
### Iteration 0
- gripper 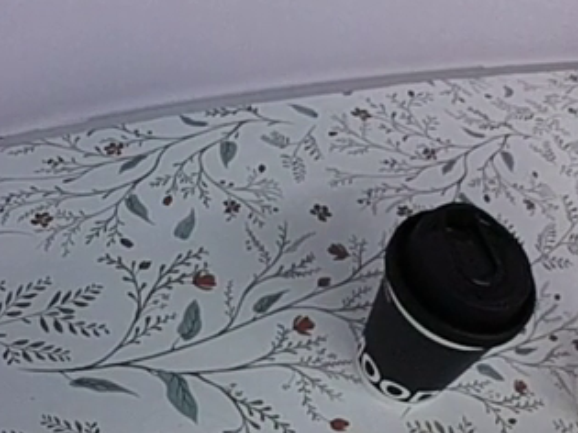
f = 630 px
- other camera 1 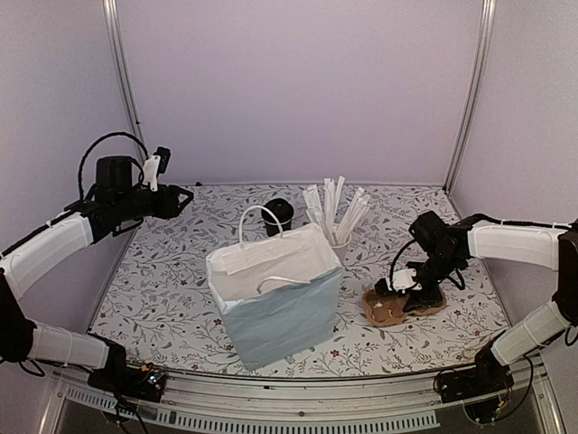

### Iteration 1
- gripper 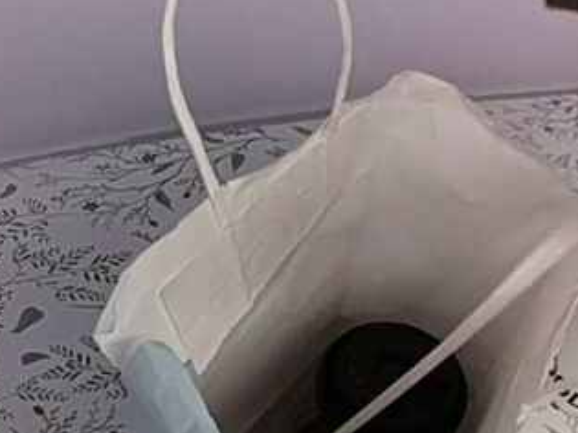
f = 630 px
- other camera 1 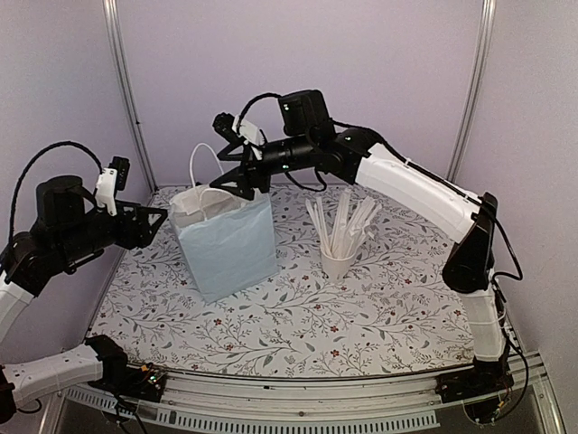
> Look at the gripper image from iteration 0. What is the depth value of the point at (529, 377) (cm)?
42.6cm.
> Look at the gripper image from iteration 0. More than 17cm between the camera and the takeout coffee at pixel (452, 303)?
Yes.
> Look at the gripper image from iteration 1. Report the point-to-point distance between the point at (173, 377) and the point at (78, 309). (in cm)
roughly 35.5cm
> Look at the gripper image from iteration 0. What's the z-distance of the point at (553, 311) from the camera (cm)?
47.6cm or so.
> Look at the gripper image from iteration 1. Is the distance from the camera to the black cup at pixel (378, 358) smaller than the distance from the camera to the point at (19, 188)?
Yes.
